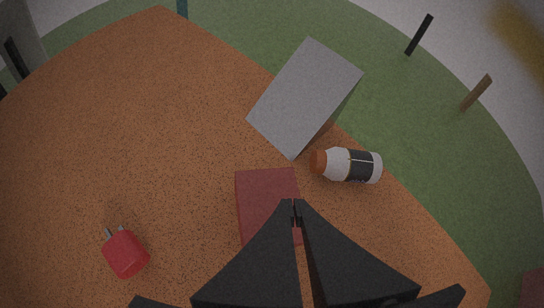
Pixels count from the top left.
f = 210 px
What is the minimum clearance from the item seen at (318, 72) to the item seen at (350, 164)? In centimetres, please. 1 centimetre
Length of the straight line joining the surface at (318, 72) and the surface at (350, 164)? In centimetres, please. 12 centimetres
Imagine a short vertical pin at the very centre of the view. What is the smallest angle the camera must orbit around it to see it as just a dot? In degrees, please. 32°
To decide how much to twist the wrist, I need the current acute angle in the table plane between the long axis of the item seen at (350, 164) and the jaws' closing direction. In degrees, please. 1°
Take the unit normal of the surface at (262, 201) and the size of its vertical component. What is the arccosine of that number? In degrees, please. 0°
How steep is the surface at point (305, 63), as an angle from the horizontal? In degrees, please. 47°
